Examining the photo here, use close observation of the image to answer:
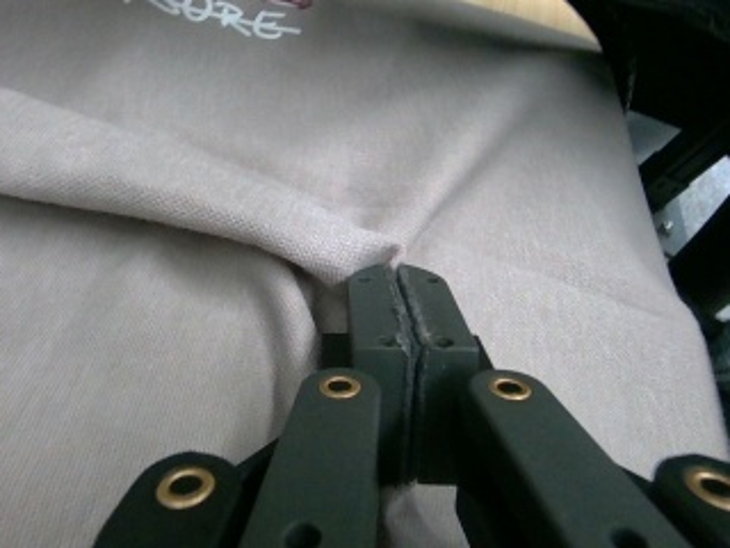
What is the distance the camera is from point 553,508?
51mm

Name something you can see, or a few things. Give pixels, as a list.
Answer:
- grey fabric (208, 195)

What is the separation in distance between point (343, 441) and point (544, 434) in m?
0.025

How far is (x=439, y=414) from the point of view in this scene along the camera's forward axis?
0.263 feet

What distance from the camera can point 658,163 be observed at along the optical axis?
1168 millimetres

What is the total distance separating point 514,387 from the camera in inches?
2.84

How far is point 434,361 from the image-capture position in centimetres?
7.9

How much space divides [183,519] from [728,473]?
2.42 inches

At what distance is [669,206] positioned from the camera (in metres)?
1.297

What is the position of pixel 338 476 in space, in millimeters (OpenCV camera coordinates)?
(-3, 22, 55)

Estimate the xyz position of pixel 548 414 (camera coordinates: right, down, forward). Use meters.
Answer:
(0.024, 0.018, 0.066)

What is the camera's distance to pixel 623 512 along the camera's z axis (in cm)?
5.1

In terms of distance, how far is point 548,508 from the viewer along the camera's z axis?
0.168 feet
